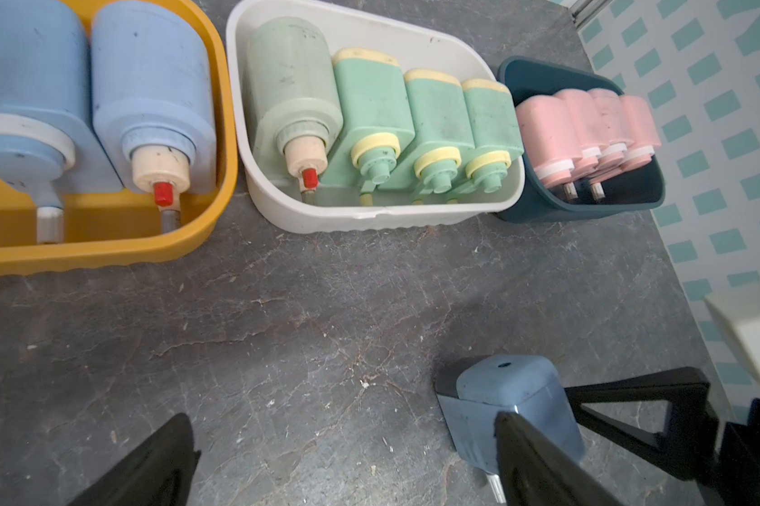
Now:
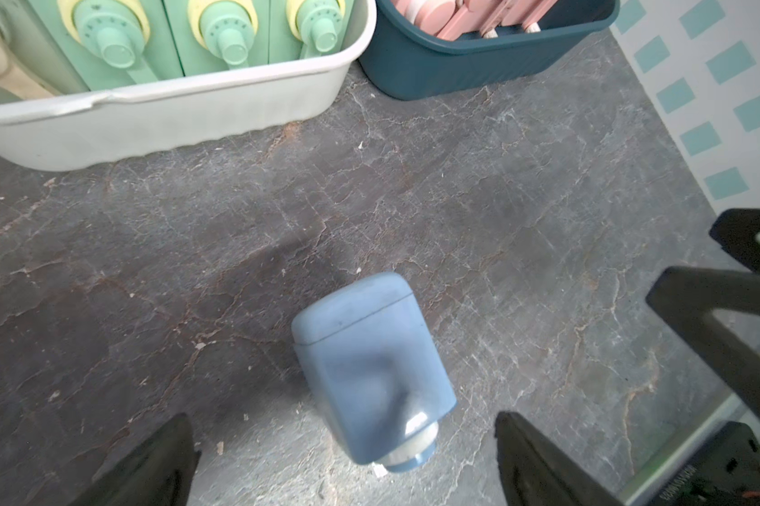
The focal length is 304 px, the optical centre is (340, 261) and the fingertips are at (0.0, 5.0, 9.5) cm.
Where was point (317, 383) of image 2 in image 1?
[491, 436]
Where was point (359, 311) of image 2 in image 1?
[536, 386]
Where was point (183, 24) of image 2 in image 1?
[409, 161]
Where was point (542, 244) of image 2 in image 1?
[591, 354]
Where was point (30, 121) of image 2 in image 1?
[337, 218]
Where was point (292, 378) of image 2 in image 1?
[422, 425]
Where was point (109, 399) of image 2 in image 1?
[305, 414]
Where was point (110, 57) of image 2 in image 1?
[375, 179]
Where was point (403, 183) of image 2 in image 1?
[502, 285]
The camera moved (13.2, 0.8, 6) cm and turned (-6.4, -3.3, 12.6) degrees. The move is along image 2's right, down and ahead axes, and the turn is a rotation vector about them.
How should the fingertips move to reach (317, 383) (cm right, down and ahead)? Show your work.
In image 1: (491, 436)
Lens distortion: small
Corrected for the turn = (491, 436) rotated by (6.4, 3.3, -12.6) degrees = (536, 361)
Disparity in x = 536 − 317 = 219 px
Pixels from centre = 536 − 340 = 196 px
Depth = (focal length × move right − pixels from centre × move ahead) / disparity = (304 × 13.2 − 196 × 6) / 219 = (4012.8 − 1176) / 219 = 2836.8 / 219 = 13.0 cm
Right of the camera ≈ -0.9 cm
Down from the camera ≈ 4.9 cm
Offset = (right, down, depth) − fingertips = (-0.9, 4.9, 13.0) − (0.0, 5.0, 9.5) = (-0.9, -0.1, 3.5) cm
Between the fingers? no
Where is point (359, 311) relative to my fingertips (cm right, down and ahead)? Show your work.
In image 1: (536, 386)
Lens distortion: small
Corrected for the turn = (536, 386) rotated by (6.4, 3.3, -12.6) degrees = (574, 305)
Disparity in x = 574 − 359 = 215 px
Pixels from centre = 574 − 340 = 234 px
Depth = (focal length × move right − pixels from centre × move ahead) / disparity = (304 × 13.2 − 234 × 6) / 215 = (4012.8 − 1404) / 215 = 2608.8 / 215 = 12.1 cm
Right of the camera ≈ 0.8 cm
Down from the camera ≈ 1.8 cm
Offset = (right, down, depth) − fingertips = (0.8, 1.8, 12.1) − (0.0, 5.0, 9.5) = (0.8, -3.2, 2.6) cm
Between the fingers? no
